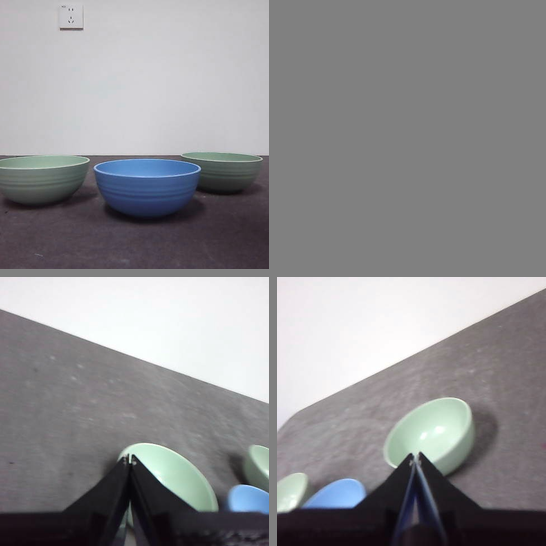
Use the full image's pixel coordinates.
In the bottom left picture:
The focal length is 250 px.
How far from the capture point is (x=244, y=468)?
51.5 cm

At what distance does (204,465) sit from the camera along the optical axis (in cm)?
49.6

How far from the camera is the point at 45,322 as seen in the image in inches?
27.96

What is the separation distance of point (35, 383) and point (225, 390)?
742 millimetres

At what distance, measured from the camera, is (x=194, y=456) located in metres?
0.51

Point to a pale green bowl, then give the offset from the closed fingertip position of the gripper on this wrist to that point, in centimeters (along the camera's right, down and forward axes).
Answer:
(175, 479), offset (6.4, 7.3, 24.4)

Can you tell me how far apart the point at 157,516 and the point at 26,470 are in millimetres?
277

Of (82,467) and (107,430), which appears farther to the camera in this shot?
(107,430)

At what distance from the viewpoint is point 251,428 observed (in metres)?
0.77

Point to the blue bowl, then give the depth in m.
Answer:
(263, 507), 0.405 m

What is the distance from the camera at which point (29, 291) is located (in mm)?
657

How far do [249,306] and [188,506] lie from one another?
887 millimetres

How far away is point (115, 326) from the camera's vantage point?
759mm

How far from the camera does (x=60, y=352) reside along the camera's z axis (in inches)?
24.17

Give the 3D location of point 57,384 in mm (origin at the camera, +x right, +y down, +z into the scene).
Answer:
(-150, -53, 496)

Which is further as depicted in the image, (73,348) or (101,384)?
(73,348)

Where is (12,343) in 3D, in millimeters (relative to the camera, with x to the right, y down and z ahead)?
(-263, -147, 547)

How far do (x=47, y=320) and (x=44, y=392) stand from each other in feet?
1.14

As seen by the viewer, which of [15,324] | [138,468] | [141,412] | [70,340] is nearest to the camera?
[138,468]
